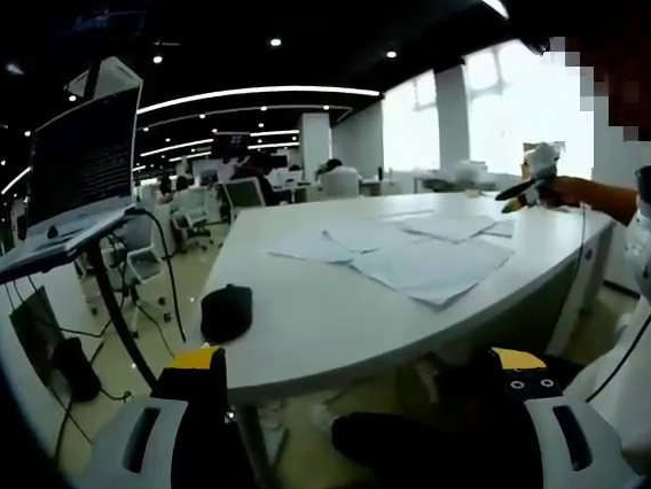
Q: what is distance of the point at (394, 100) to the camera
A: 4.15 meters
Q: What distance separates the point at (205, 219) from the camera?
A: 3.39 meters
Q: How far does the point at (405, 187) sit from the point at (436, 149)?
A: 0.83 meters
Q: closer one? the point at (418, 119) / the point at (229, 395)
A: the point at (229, 395)
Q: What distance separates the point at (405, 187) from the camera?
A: 3.78 meters
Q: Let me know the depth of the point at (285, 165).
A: 6.01 meters
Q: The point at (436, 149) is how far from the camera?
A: 3.40 meters
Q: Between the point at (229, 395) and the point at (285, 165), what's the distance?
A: 6.31 meters
